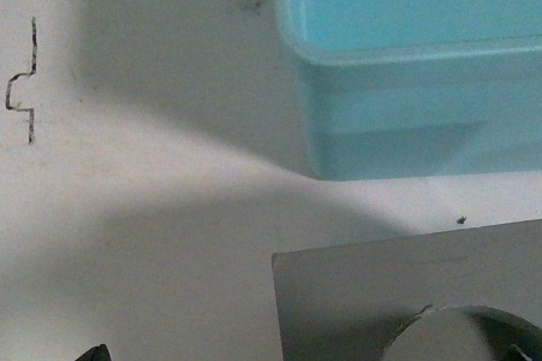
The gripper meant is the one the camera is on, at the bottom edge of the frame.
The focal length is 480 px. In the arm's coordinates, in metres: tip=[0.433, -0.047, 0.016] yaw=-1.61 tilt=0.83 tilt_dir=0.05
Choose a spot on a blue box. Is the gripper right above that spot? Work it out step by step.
Blue box: at (440, 63)
Spot straight below the gripper: (293, 358)
Error right in the image: about 0.034 m
Error up in the image: about 0.065 m
Image right, in the arm's axes = (cos(yaw), sin(yaw)) = (cos(-1.61), sin(-1.61)) = (-0.039, -0.999)
Image up, in the arm's axes = (-sin(yaw), cos(yaw)) = (0.999, -0.039)
Move = error right * image right + error up * image up = 0.034 * (-0.039, -0.999) + 0.065 * (0.999, -0.039) = (0.064, -0.037) m
Goal = tip + move = (0.433, -0.047) + (0.064, -0.037) = (0.497, -0.084) m
Length of the move = sqrt(0.064^2 + (-0.037)^2) = 0.074 m
Lined up (within 0.02 m)? 0.074 >= 0.02, so no
